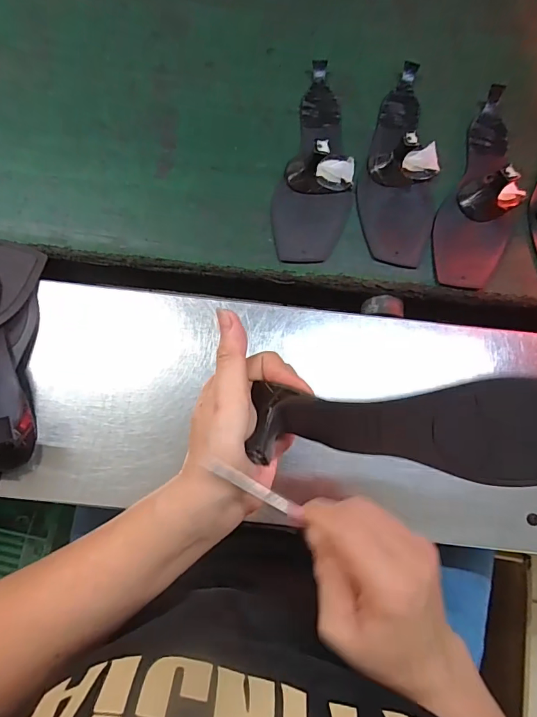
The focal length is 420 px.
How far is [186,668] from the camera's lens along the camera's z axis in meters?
0.196

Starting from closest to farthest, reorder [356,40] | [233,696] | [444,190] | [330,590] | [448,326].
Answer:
[233,696]
[330,590]
[448,326]
[444,190]
[356,40]

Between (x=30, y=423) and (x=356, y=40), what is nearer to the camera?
(x=30, y=423)

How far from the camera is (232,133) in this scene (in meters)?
0.463

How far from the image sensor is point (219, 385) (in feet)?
0.852

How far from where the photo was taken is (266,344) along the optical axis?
1.273 ft

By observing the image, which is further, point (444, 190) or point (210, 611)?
point (444, 190)

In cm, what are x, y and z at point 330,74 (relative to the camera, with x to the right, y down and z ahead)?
(7.1, -32.4, 48.3)

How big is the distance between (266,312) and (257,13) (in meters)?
0.378

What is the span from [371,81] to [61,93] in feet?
1.150

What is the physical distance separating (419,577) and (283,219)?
344 millimetres

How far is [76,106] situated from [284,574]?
0.521 metres

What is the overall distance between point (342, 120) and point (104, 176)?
0.266 meters

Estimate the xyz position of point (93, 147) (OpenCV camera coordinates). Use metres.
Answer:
(-0.188, -0.227, 0.455)

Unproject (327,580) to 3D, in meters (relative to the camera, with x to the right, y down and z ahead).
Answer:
(0.035, 0.132, 0.252)

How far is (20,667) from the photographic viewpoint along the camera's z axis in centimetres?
23.9

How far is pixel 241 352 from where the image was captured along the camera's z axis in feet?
0.881

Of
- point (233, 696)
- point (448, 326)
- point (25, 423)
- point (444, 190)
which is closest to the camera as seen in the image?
point (233, 696)

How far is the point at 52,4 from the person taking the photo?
0.495 meters

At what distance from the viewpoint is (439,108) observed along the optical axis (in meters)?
0.480

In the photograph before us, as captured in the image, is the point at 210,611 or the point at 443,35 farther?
the point at 443,35

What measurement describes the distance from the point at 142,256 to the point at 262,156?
6.66 inches

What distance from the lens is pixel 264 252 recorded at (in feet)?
1.419
